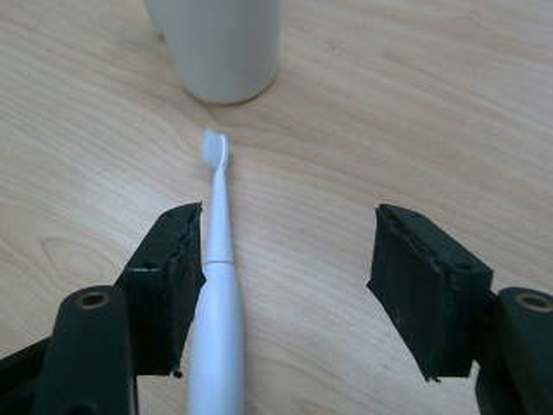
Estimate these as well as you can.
<question>From the toothbrush @ 218,286, how far is the cup @ 223,44?</question>
<answer>13.0 cm</answer>
<question>How far off is the cup @ 223,44 from whoever took this picture?</question>
<answer>20.5 cm</answer>
<question>I'm trying to figure out how much farther back the spot at 241,87 is than the toothbrush @ 218,286. Any idea?</question>
<answer>6.0 cm</answer>
<question>What distance separates the spot at 97,315 from the spot at 109,274?</question>
<answer>15.1 cm</answer>
<question>In this image, which is closer: the spot at 208,227 or the spot at 73,92?</question>
<answer>the spot at 208,227</answer>
<question>please estimate depth for the spot at 28,315</question>
<answer>18.9 cm</answer>
<question>Quick sanity check: the spot at 97,315 more than 4 cm out from the camera? Return a boolean.</question>
<answer>true</answer>
